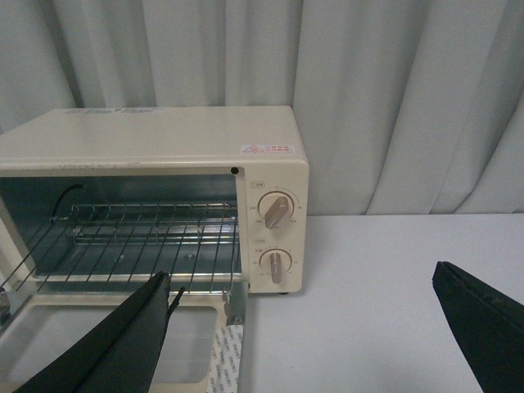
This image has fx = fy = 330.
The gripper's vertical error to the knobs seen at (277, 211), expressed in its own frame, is 4 inches down.
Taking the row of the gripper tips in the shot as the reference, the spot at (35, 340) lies below it.
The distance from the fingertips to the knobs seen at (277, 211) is 9 inches.
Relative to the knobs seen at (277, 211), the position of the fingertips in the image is lower.
